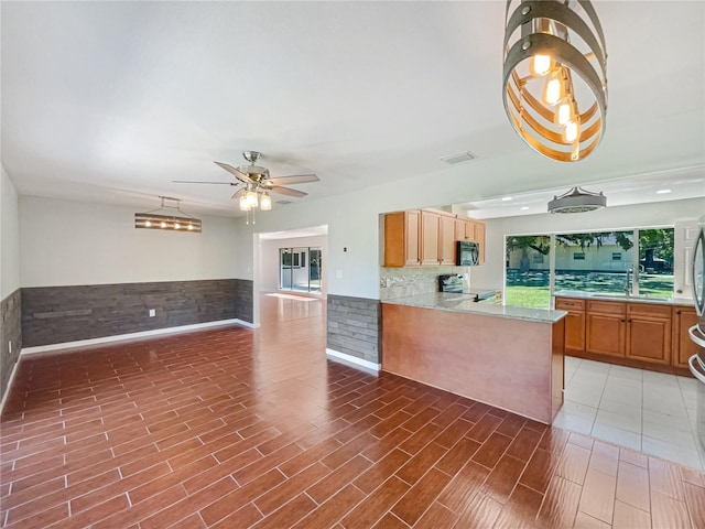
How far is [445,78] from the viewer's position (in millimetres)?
1717

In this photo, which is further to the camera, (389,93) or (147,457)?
(147,457)

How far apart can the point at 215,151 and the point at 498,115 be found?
2337 millimetres

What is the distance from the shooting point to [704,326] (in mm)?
2430

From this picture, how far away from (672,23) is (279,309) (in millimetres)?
8765

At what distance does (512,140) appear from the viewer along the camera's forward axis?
101 inches

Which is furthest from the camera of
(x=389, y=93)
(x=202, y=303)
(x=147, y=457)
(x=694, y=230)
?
(x=202, y=303)

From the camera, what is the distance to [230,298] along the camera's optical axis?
7.14m

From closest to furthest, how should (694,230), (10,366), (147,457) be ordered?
1. (147,457)
2. (10,366)
3. (694,230)

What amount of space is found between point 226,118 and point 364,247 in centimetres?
250

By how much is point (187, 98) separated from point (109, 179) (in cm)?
268

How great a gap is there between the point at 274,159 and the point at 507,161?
7.28ft

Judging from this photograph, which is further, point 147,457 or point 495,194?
point 495,194

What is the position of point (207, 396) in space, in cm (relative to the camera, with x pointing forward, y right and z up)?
(335, -157, -142)

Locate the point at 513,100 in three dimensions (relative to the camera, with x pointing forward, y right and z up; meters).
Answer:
(1.04, 0.54, 0.55)

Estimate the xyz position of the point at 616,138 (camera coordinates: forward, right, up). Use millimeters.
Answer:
(2373, 2020, 966)

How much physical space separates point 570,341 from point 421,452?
11.6 feet

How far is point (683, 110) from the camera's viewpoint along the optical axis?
6.83ft

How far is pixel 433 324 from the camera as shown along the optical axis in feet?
12.0

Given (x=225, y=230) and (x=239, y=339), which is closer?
(x=239, y=339)

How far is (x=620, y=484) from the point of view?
204 cm

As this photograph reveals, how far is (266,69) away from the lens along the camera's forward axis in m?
1.64

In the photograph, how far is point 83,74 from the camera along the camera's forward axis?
167 centimetres
